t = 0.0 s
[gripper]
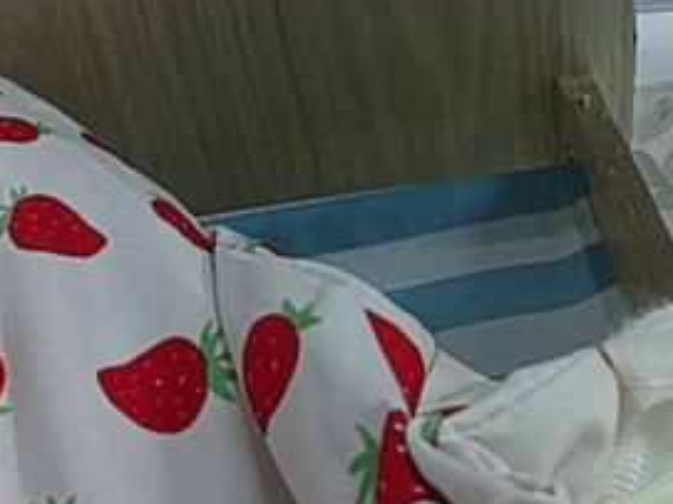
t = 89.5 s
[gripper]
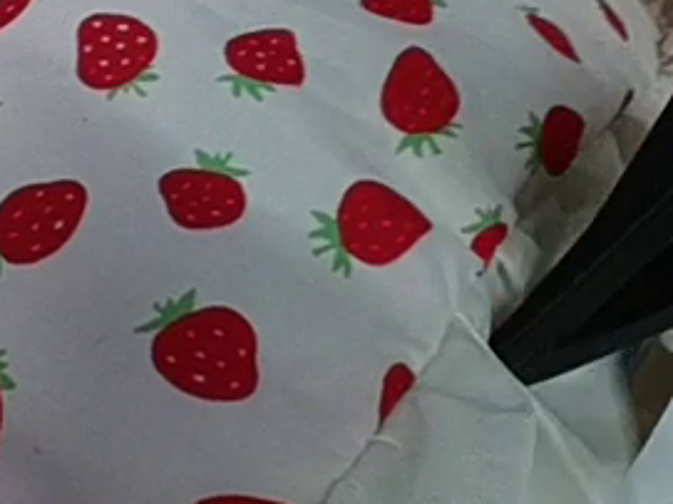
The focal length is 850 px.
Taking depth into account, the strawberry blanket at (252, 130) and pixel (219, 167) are 0.4 inches apart.
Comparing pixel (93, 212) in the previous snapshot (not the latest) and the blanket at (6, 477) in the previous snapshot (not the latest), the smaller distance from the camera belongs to the blanket at (6, 477) in the previous snapshot (not the latest).
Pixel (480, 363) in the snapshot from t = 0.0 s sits 9.6 inches from the camera.
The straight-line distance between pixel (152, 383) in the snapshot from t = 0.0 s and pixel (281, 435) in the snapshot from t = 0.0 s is 0.9 inches.
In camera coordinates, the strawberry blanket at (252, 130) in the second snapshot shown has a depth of 5.8 inches.
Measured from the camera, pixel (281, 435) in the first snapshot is 4.3 inches away.
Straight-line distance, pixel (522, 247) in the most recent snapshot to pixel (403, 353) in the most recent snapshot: 1.9 inches.
